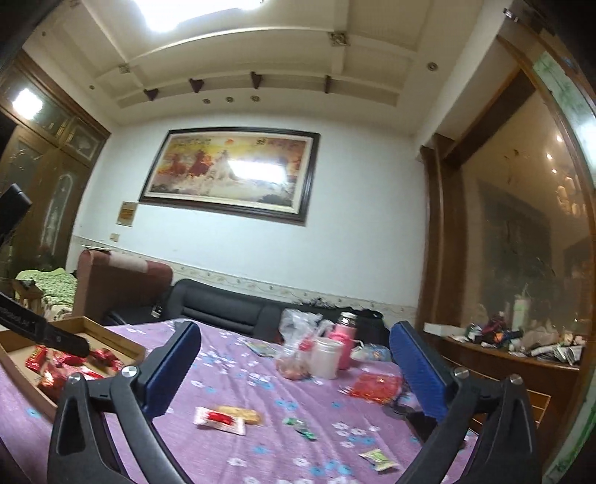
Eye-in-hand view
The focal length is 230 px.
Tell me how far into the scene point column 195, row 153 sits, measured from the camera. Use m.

roughly 2.234m

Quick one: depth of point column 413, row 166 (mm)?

roughly 2108mm

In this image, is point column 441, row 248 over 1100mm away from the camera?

yes

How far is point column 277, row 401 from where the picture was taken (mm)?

roughly 389mm

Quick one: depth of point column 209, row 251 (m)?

roughly 2.047m

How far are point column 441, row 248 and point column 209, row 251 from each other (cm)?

roughly 199.1cm

